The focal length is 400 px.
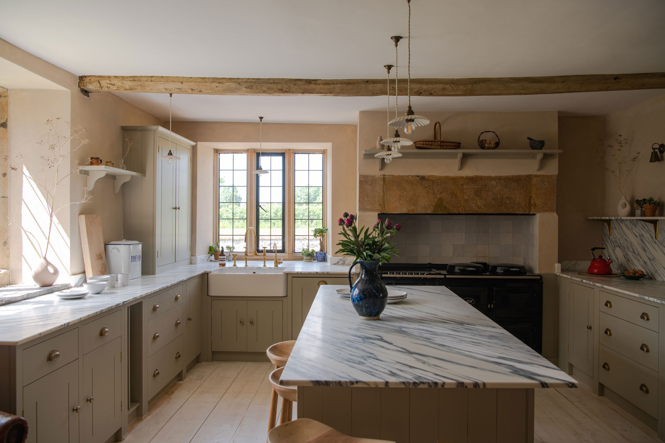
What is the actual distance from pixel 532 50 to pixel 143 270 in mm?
3672

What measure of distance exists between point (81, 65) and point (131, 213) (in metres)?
1.37

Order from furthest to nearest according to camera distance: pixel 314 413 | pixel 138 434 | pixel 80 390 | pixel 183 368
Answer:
pixel 183 368 > pixel 138 434 > pixel 80 390 > pixel 314 413

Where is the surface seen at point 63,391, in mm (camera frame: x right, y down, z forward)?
(-1364, 864, 2029)

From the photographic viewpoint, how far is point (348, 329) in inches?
77.2

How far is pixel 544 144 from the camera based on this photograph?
3.96 meters

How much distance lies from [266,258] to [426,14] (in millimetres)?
3519

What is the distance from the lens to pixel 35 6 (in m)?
2.12

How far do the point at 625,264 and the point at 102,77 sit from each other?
4996 millimetres

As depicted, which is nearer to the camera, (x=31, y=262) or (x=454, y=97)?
(x=31, y=262)

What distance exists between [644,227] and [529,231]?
38.5 inches

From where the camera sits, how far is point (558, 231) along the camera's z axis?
4.27 m

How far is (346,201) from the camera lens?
15.2ft

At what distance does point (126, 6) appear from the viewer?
7.02 ft

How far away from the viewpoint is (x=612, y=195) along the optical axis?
4148mm

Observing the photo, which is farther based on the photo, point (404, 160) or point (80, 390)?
point (404, 160)

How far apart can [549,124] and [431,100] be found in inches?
53.6

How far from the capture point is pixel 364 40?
2527 mm

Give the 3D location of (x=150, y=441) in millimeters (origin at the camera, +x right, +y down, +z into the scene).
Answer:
(-1162, 1408, 2557)

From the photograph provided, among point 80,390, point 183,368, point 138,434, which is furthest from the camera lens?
point 183,368

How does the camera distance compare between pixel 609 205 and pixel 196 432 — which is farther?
pixel 609 205

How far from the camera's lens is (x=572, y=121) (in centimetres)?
432

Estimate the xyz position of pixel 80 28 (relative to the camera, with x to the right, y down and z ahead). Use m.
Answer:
(-1.51, -1.16, 2.39)
